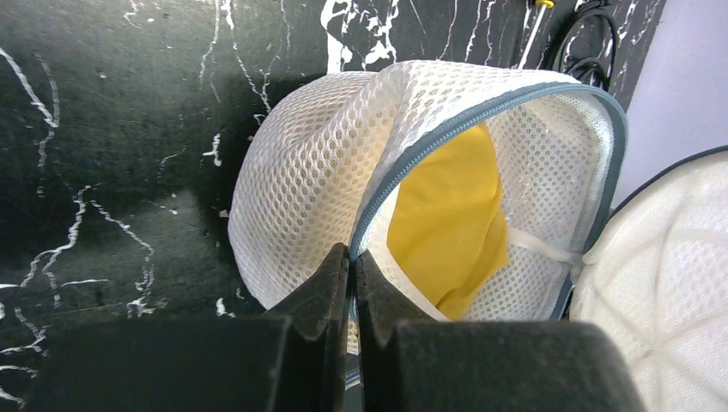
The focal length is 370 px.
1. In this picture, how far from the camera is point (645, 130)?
approximately 56.5 cm
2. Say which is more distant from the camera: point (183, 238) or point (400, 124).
point (183, 238)
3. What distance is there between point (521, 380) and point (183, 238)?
approximately 18.8 cm
